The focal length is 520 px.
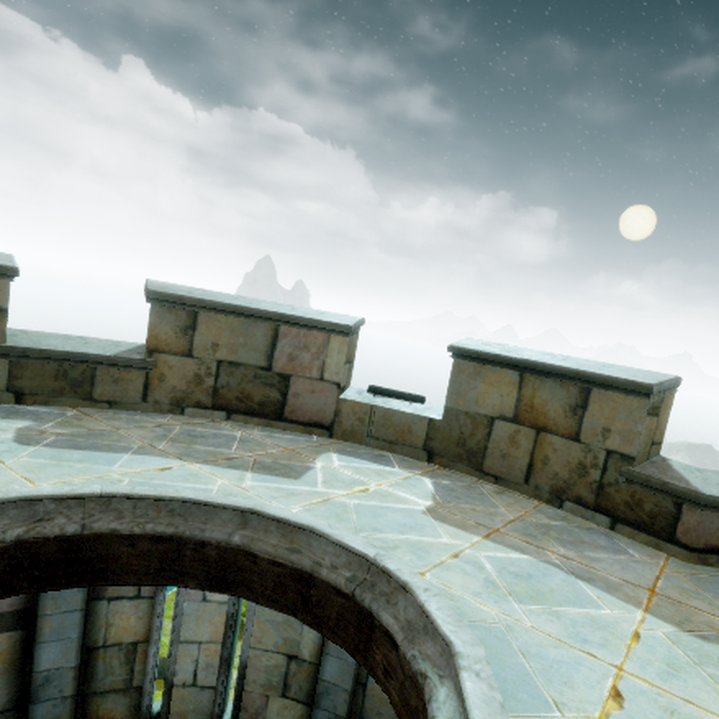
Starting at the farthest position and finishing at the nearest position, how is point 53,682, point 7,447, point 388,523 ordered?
point 53,682
point 7,447
point 388,523

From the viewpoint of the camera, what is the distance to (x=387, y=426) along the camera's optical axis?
6343 mm

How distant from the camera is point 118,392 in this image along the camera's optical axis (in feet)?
20.5

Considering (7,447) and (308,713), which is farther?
(308,713)

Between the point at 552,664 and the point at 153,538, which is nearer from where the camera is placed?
the point at 552,664

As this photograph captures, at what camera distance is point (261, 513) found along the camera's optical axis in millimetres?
3781

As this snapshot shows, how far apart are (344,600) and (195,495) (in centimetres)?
136

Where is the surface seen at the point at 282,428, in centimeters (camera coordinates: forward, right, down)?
(661, -94, 90)

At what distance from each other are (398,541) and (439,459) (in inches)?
95.0

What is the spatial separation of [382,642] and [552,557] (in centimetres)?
160

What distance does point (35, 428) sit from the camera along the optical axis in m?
5.12

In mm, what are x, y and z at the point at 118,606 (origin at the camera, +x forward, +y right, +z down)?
(6570, -2981, 3121)

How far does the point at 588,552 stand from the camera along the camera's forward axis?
4074 millimetres

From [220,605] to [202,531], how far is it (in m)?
3.74

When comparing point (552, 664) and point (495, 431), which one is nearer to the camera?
point (552, 664)

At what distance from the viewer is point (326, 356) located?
6.50m

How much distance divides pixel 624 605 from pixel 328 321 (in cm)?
432

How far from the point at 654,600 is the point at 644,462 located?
1.65 meters

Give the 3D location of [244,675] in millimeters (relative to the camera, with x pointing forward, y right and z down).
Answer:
(6854, -1518, 4264)

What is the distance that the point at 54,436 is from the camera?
4.96 meters

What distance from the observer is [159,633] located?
6747 mm

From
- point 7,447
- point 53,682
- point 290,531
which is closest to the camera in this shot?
point 290,531

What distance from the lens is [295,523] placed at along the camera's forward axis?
3683 millimetres
